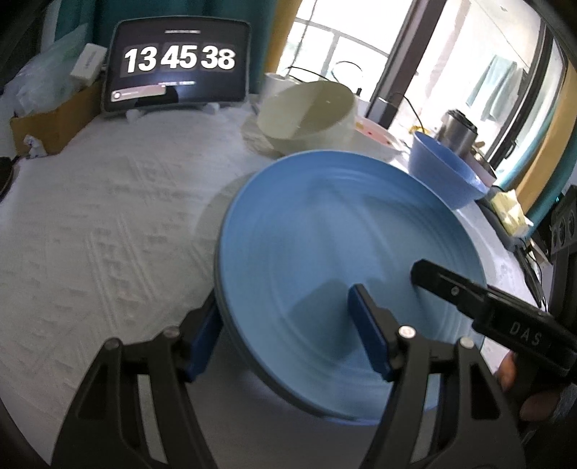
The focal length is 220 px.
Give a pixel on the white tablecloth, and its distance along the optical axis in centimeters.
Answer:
(108, 217), 13.9 centimeters

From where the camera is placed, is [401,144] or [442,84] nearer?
[401,144]

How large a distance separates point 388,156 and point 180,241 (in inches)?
10.78

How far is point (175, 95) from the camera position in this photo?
262 millimetres

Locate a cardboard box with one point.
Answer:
(54, 119)

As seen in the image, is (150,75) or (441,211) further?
(150,75)

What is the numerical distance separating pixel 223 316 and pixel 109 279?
95mm

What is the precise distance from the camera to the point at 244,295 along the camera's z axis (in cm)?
10.2

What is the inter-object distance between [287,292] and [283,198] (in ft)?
0.218

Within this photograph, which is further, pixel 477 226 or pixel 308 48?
pixel 308 48

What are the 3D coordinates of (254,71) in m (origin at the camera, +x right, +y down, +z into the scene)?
(-0.063, -0.310, 0.339)

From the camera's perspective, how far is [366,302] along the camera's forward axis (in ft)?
0.318

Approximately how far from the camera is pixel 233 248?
114 millimetres

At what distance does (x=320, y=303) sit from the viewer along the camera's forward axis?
4.76 inches

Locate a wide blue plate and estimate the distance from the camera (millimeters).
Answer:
(325, 235), 153 millimeters

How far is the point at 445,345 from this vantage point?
0.210 ft

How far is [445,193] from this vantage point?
10.26 inches

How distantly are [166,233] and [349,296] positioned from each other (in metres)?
0.134

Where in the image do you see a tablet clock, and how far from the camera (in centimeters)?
[180,61], 24.0 centimeters

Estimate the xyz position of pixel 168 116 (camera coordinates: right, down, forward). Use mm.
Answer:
(-176, -174, 263)

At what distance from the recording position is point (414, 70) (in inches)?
16.54
